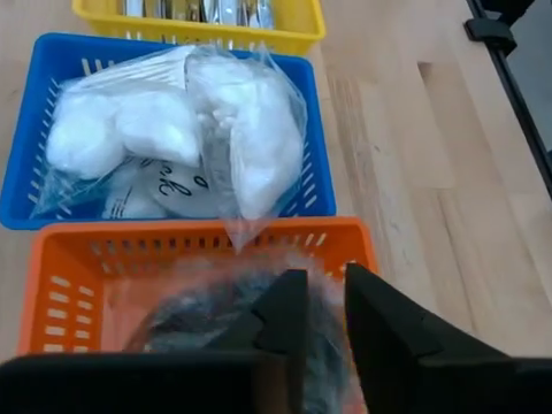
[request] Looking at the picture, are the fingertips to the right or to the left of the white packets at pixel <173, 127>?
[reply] right
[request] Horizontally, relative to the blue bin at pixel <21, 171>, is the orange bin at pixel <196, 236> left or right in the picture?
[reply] right
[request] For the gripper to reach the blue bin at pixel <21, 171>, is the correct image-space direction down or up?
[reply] up
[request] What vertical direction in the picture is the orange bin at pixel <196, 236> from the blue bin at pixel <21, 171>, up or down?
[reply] down
